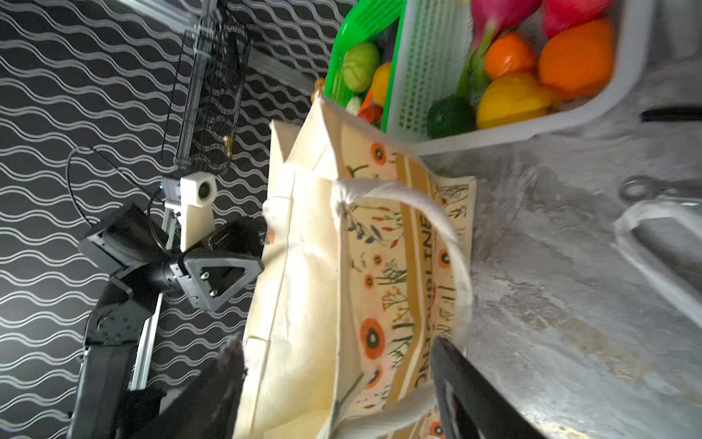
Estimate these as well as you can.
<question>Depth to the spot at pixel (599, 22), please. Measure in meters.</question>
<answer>Around 0.224m</answer>
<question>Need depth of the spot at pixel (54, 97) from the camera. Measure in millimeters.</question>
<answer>Around 548mm</answer>
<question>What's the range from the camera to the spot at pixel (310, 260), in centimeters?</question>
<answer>Around 25.3cm</answer>
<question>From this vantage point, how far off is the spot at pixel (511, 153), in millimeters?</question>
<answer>Around 330mm</answer>
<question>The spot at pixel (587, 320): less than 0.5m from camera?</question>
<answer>Yes</answer>
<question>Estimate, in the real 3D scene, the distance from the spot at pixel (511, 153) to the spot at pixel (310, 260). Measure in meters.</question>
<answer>Around 0.299m</answer>
